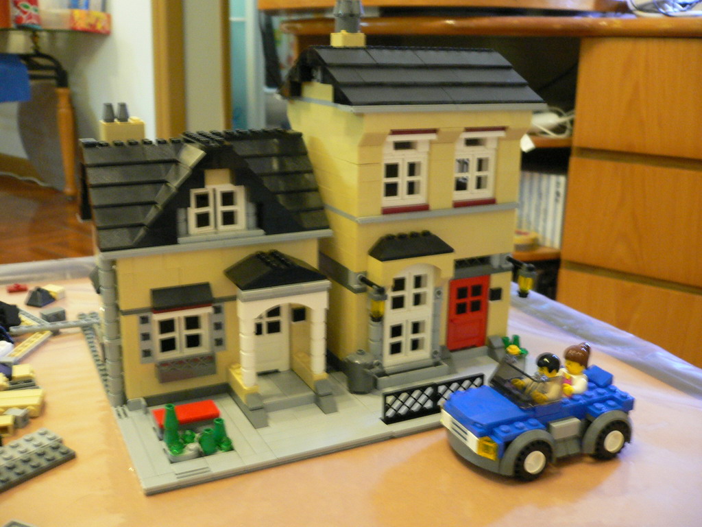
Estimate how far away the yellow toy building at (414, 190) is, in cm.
44.2
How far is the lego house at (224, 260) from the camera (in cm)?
39.9
